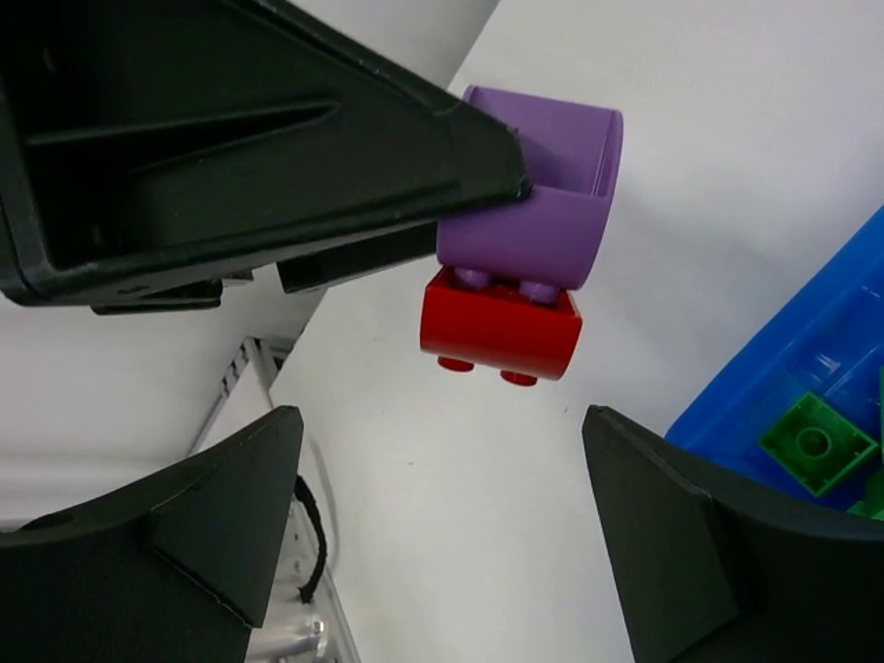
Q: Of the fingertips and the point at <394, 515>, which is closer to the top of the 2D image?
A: The fingertips
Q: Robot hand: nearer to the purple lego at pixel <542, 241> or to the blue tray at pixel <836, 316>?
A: The purple lego
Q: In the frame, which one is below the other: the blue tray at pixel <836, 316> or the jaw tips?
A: The jaw tips
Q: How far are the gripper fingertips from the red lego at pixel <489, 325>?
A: ~45mm
